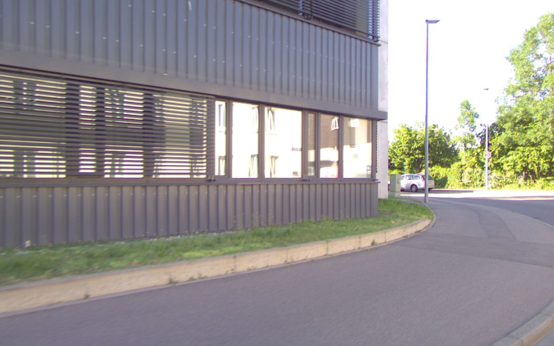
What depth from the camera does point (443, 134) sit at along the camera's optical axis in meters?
41.7

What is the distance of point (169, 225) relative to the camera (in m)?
7.14

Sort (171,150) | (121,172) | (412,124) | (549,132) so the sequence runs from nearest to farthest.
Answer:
(121,172) → (171,150) → (549,132) → (412,124)

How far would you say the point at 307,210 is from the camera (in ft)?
30.7

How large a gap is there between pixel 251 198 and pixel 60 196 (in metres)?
3.62

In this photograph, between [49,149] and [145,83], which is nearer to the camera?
[49,149]

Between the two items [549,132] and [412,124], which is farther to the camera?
[412,124]

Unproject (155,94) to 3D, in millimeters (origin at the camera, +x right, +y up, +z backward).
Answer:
(-2070, 1286, -6838)

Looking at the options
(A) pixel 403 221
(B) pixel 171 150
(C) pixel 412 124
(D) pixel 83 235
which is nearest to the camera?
(D) pixel 83 235

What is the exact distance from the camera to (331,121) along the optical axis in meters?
12.2

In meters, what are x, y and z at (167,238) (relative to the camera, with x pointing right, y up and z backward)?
(-1.90, -1.09, -7.00)

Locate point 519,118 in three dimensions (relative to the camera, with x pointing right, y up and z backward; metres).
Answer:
(20.15, 4.37, -35.34)

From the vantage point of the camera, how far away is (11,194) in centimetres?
559

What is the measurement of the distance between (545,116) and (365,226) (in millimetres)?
31125

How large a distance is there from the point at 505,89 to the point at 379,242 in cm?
3518

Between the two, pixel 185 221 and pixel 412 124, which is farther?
pixel 412 124

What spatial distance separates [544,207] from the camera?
19.3 meters

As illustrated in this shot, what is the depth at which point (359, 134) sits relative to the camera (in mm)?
10882

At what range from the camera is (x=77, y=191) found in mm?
6190

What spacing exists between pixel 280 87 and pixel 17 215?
5.54m

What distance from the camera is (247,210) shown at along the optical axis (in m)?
8.25

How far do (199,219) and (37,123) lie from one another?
10.1 feet

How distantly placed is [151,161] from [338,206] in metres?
4.95
